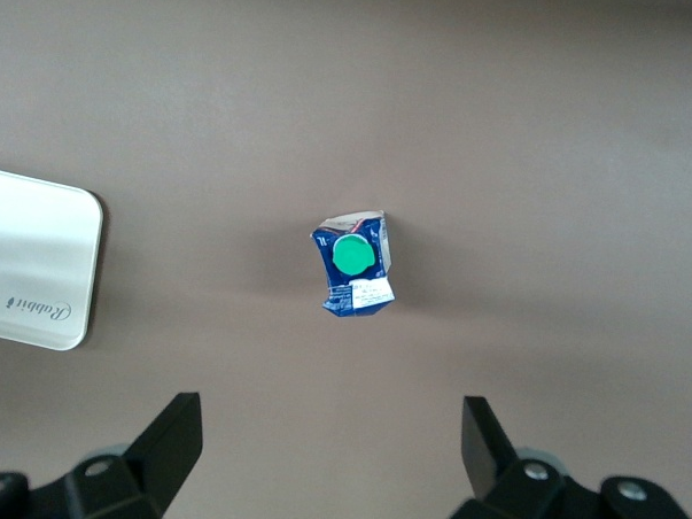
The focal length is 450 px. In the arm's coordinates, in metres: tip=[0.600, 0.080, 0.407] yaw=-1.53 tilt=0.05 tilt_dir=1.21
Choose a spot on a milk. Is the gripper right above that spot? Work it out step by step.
Milk: at (354, 266)
Going straight down, the gripper lands at: (362, 289)
Error right in the image ~ -0.006 m
Error up in the image ~ 0.021 m
Image right, in the arm's axes = (cos(yaw), sin(yaw)) = (cos(-1.53), sin(-1.53)) = (0.041, -0.999)
Image up, in the arm's axes = (-sin(yaw), cos(yaw)) = (0.999, 0.041)
Move = error right * image right + error up * image up = -0.006 * (0.041, -0.999) + 0.021 * (0.999, 0.041) = (0.021, 0.007) m
Goal = tip + move = (0.600, 0.080) + (0.021, 0.007) = (0.621, 0.087) m
Length of the move = sqrt(0.021**2 + 0.007**2) = 0.022 m
Lined up (within 0.02 m)? 0.022 >= 0.02, so no
